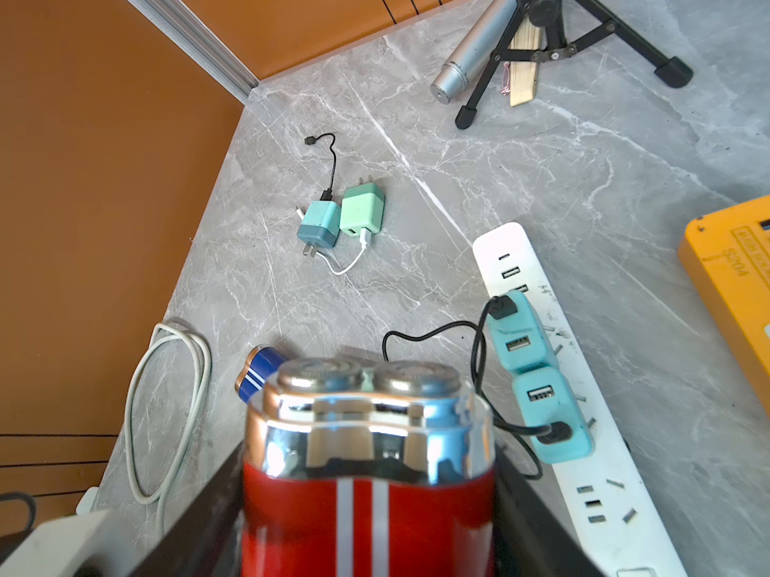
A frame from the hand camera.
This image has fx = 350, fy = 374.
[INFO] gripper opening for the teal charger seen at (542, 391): 2.5cm.
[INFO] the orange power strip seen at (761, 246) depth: 18.5cm.
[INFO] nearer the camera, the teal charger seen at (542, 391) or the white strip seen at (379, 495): The white strip.
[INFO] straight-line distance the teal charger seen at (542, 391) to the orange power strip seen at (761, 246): 13.7cm.
